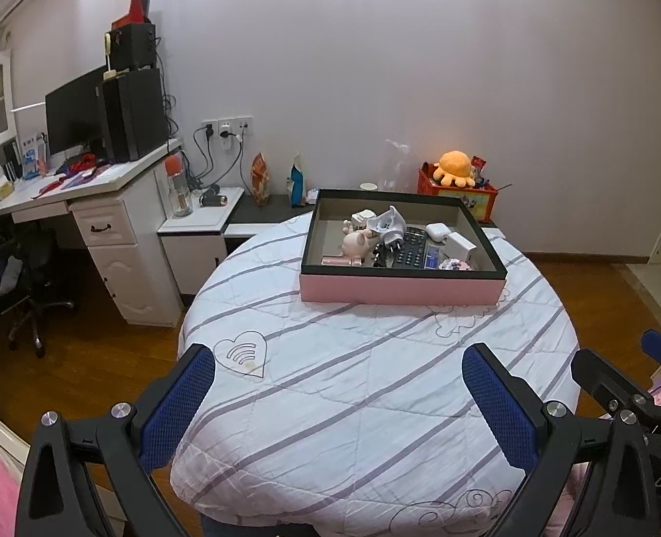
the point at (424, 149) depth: 126.2cm
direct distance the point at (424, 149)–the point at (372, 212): 92.9cm
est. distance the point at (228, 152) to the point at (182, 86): 41.0cm
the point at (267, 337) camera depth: 34.6cm
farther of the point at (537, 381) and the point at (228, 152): the point at (228, 152)
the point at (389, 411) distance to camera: 27.2cm
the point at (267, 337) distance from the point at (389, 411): 16.5cm
